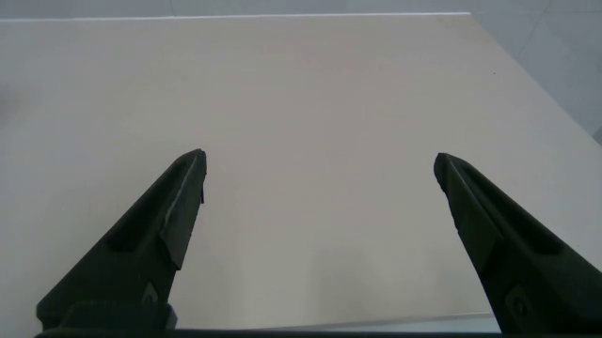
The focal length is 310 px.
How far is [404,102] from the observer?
45.2 cm

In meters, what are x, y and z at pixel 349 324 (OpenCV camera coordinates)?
(0.044, 0.136, 0.266)

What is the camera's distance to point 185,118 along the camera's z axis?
0.42 meters

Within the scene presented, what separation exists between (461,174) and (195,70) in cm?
48.3

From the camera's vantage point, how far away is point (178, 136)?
401 mm

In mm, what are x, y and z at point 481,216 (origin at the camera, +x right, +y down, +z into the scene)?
(54, 14, 90)

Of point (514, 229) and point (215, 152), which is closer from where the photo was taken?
point (514, 229)

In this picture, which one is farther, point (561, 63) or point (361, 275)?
point (561, 63)

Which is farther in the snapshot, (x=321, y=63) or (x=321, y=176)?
(x=321, y=63)

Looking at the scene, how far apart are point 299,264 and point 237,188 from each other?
114mm

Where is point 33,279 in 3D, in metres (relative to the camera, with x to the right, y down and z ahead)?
(-0.246, 0.103, 0.283)

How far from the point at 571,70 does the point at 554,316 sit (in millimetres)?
989

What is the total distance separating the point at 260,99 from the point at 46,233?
11.68 inches

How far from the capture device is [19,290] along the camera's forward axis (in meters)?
0.28

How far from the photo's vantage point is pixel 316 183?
1.174ft

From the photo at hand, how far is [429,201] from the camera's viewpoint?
34.4 cm

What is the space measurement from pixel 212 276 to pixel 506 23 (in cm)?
78.0

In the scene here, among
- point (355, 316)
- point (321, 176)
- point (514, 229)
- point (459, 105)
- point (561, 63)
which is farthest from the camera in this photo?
point (561, 63)

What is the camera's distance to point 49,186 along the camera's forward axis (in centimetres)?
34.8

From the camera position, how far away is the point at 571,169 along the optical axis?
0.38m

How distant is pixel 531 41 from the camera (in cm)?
70.1

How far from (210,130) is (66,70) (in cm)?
29.7

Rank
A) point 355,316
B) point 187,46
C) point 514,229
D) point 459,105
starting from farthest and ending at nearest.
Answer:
point 187,46 > point 459,105 > point 355,316 > point 514,229
